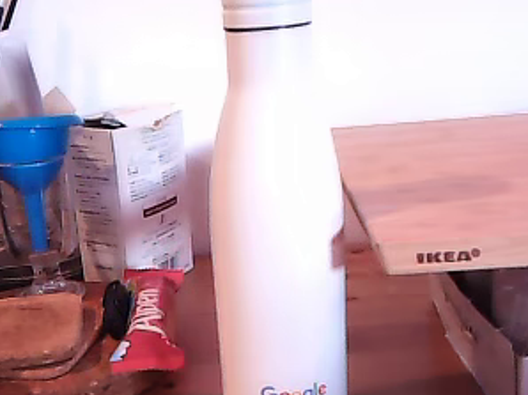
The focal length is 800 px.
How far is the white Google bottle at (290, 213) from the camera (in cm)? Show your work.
Actual span ≈ 6.4 cm
Endpoints: (209, 217), (342, 212)
Apparent span = √((342 − 209)² + (217 − 212)²) = 133 px
Depth = focal length × actual span ÷ apparent span = 800 × 6.4 ÷ 133 = 38.5 cm
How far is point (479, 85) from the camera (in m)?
0.748
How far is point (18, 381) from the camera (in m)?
0.510
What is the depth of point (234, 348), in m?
0.425
